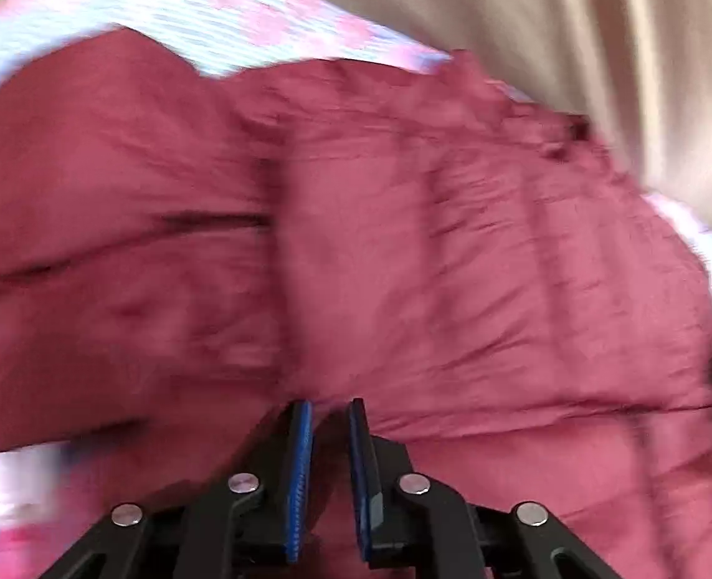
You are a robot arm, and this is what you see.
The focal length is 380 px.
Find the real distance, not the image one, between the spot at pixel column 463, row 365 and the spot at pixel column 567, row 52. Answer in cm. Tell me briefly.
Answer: ~30.9 centimeters
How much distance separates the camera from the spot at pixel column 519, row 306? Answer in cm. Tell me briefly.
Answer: Roughly 16.1 centimeters.
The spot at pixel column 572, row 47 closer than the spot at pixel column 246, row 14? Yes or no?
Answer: no
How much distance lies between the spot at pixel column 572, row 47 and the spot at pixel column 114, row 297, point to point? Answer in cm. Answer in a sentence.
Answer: The distance is about 38.0 centimeters.
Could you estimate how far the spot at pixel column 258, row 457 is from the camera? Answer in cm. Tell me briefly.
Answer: Roughly 8.5 centimeters.
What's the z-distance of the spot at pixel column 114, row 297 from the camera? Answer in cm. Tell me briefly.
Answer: 10.6 centimeters or so.
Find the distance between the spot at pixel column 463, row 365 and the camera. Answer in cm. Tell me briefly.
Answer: Around 14.3 centimeters.
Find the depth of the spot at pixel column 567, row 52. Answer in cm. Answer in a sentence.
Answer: It's roughly 25.8 centimeters from the lens.
